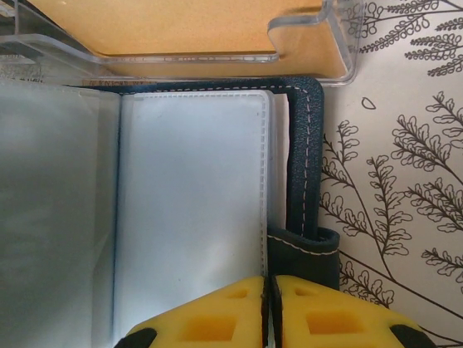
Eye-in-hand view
### Estimate how far the orange-tan credit card at (182, 14) sits to the left or right of the gripper tips. Don't use digits.
Left: two centimetres.

### At what distance from the camera does the orange-tan credit card at (182, 14) appear? Don't use digits.
Eight centimetres.

### I'm aiming for the card holder at (191, 218): left or right from here?
Left.

### if the hand moves 3 centimetres straight ahead, does it still fall short of the card holder at (191, 218)
(Y/N)
N.

### Which one, up or down in the camera frame, makes the tool point straight at the card holder at (191, 218)?
Up.

